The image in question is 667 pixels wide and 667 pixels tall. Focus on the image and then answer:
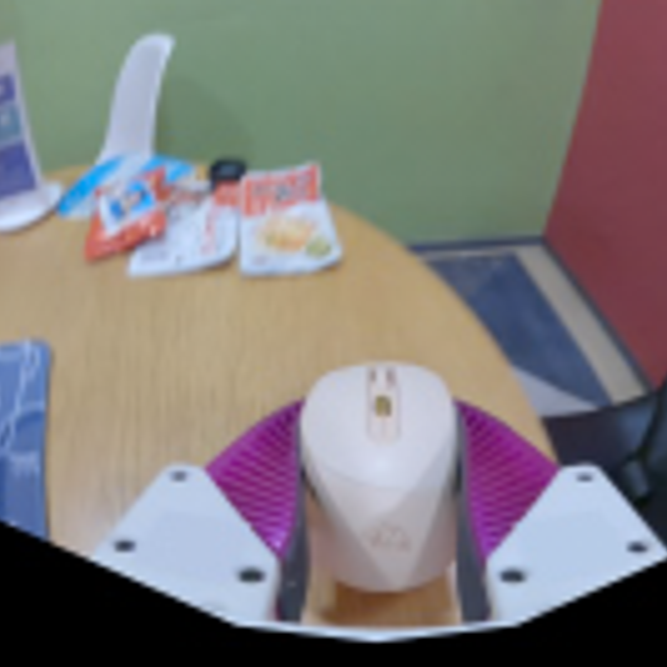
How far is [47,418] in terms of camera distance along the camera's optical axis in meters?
0.248

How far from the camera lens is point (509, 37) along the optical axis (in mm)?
977

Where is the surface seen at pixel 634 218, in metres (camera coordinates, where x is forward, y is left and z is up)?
(1.053, -0.894, 0.305)

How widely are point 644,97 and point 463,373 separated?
1179 mm

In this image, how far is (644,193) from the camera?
98.9 centimetres

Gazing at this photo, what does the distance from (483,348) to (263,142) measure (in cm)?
106.2

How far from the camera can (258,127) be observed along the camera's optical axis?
44.19 inches

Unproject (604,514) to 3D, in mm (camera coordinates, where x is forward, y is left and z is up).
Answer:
(79, -58, -44)

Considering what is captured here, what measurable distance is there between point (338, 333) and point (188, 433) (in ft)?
0.416

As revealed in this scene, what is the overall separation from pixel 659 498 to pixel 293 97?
46.76 inches

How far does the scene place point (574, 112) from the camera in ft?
3.868

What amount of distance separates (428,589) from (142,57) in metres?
0.962

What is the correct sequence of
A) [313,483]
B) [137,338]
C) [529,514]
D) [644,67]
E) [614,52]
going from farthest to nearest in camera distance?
[614,52] > [644,67] > [137,338] > [313,483] > [529,514]

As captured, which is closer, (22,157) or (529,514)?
(529,514)

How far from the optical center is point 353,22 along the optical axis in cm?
92.6

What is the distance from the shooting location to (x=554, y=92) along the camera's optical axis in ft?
3.682

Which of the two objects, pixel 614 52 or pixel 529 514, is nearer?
pixel 529 514

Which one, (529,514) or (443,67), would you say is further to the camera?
(443,67)

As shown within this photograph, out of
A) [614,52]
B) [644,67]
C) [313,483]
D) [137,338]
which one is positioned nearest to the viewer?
[313,483]

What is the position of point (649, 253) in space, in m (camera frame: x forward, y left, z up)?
(1.023, -0.915, 0.191)

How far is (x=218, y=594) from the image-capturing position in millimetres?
67

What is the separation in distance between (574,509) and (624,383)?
1394mm

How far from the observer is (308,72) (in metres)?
1.021
